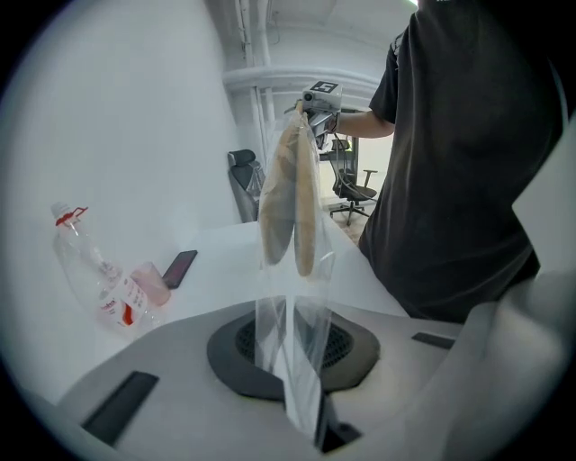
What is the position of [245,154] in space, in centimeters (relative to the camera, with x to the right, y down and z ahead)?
(-47.3, -83.1, 133.0)

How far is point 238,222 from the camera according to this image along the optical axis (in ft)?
4.334

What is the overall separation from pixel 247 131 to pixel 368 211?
2.433 meters

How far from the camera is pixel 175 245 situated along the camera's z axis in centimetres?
40.3

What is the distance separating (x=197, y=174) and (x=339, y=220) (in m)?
2.145

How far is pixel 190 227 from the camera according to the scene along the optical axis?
0.518 metres

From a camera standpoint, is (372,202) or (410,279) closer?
(410,279)

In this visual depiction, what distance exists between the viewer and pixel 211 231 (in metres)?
0.568

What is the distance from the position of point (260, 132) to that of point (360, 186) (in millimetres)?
1744

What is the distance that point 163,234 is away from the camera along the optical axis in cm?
35.1

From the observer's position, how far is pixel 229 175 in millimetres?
1190

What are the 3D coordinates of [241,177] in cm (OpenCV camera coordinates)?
(-46.6, -52.3, 125.6)

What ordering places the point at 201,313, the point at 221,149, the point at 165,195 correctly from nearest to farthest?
the point at 201,313, the point at 165,195, the point at 221,149

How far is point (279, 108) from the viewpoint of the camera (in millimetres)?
1578

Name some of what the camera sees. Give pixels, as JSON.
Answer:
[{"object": "plastic bag", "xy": [292, 351]}]

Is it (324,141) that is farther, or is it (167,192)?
(167,192)

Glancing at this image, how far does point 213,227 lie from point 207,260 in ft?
1.411

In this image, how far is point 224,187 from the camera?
3.431ft
